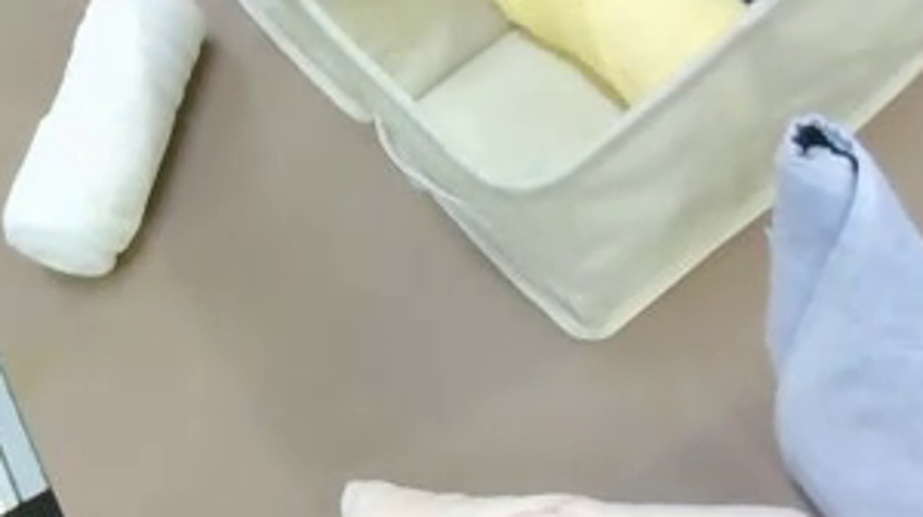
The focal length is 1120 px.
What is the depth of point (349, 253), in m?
0.666
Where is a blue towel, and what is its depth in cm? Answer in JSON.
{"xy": [899, 423], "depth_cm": 40.1}
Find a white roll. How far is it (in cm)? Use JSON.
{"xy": [81, 192], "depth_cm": 67.9}
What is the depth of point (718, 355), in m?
0.551
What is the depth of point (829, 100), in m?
0.545
